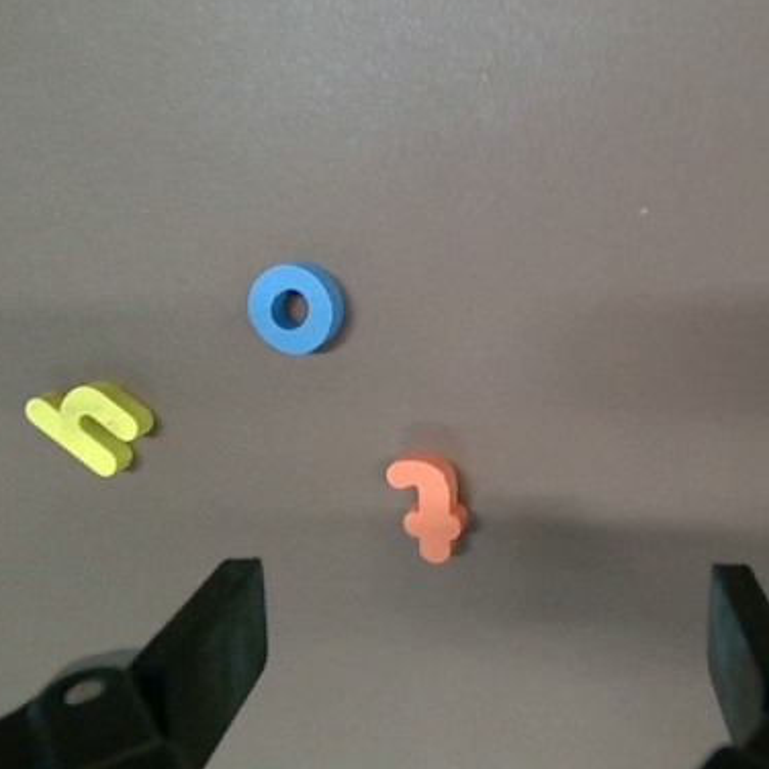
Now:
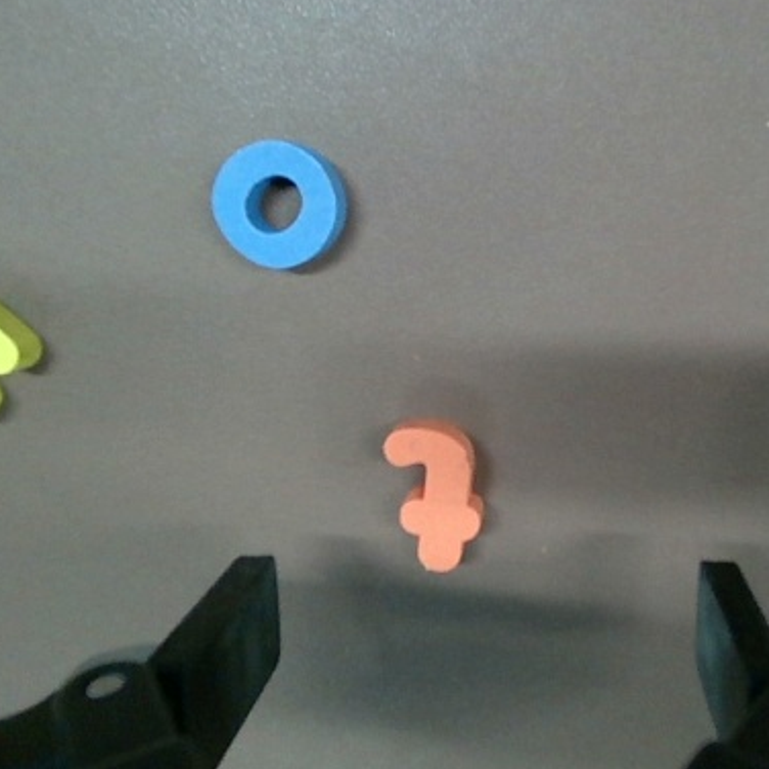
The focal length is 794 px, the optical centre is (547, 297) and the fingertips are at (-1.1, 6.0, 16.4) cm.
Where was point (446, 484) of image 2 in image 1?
[433, 500]
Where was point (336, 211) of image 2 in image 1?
[333, 311]
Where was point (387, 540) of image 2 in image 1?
[398, 540]
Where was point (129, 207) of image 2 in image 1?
[197, 316]
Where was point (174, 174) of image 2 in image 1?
[224, 291]
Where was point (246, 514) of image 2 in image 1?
[302, 525]
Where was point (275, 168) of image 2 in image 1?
[287, 284]
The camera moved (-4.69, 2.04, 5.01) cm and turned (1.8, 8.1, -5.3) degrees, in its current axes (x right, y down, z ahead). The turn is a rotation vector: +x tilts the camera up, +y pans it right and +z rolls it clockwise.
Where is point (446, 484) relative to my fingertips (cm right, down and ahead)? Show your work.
Same point in image 1: (433, 500)
Lens distortion: small
Without the rotation = (433, 500) rotated by (-1.8, -8.1, 5.3) degrees = (293, 517)
Parallax in x = 293 - 446 = -153 px
Pixels from centre = 293 - 547 = -254 px
Depth = (focal length * move right - pixels from centre * move ahead) / parallax = (794 * (-4.69) - (-254) * 5.01) / (-153) = (-3723.86 - (-1272.54)) / (-153) = -2451.32 / (-153) = 16.0 cm
Right of the camera = (x - centre x) * depth / focal length = (446 - 547) * 16.0 / 794 = -2.0 cm
Down from the camera = (y - centre y) * depth / focal length = (484 - 297) * 16.0 / 794 = 3.8 cm
Offset = (right, down, depth) - fingertips = (-2.0, 3.8, 16.0) - (-1.1, 6.0, 16.4) = (-0.9, -2.2, -0.4) cm
Between the fingers? no
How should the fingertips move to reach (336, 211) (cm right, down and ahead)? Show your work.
Same point in image 1: (333, 311)
Lens distortion: small
Without the rotation = (333, 311) rotated by (-1.8, -8.1, 5.3) degrees = (205, 311)
Parallax in x = 205 - 336 = -131 px
Pixels from centre = 205 - 547 = -342 px
Depth = (focal length * move right - pixels from centre * move ahead) / parallax = (794 * (-4.69) - (-342) * 5.01) / (-131) = (-3723.86 - (-1713.42)) / (-131) = -2010.44 / (-131) = 15.3 cm
Right of the camera = (x - centre x) * depth / focal length = (336 - 547) * 15.3 / 794 = -4.1 cm
Down from the camera = (y - centre y) * depth / focal length = (211 - 297) * 15.3 / 794 = -1.7 cm
Offset = (right, down, depth) - fingertips = (-4.1, -1.7, 15.3) - (-1.1, 6.0, 16.4) = (-3.0, -7.7, -1.1) cm
Between the fingers? no
